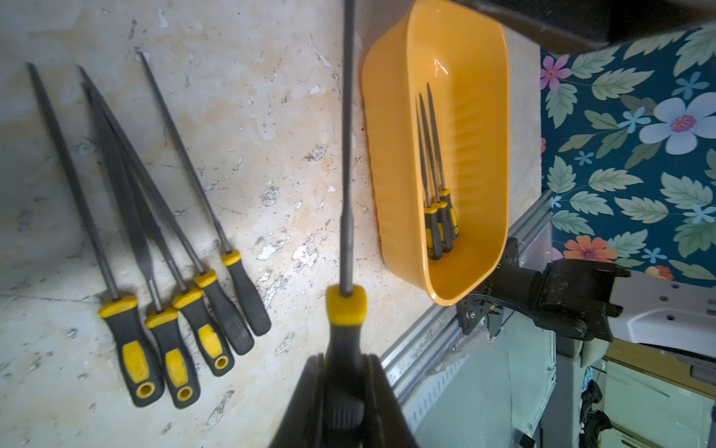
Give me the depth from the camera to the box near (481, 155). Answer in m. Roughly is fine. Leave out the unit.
0.30

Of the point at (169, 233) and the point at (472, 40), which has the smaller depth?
point at (169, 233)

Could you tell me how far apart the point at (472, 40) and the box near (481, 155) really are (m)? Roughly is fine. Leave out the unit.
0.11

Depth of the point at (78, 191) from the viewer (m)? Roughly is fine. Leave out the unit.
0.13

